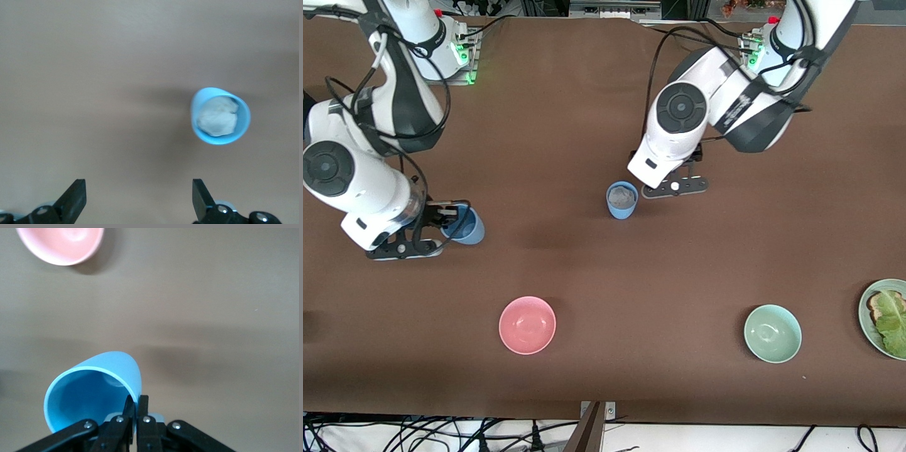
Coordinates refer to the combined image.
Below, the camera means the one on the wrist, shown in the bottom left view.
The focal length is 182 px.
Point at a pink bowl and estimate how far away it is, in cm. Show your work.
Location: (60, 244)
Edge pixels: (26, 246), (98, 246)
Span in the image = 98 - 26 = 72 px
Physical span ≈ 11.2 cm
Distance from the camera = focal length × physical span / span in the image = 182 × 11.2 / 72 = 28.3 cm
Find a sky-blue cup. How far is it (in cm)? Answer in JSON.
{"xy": [96, 389], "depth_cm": 23.0}
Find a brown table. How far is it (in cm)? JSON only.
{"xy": [224, 312], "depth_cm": 35.9}
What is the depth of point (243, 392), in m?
0.403
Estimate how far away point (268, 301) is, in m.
0.352
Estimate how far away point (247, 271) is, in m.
0.339
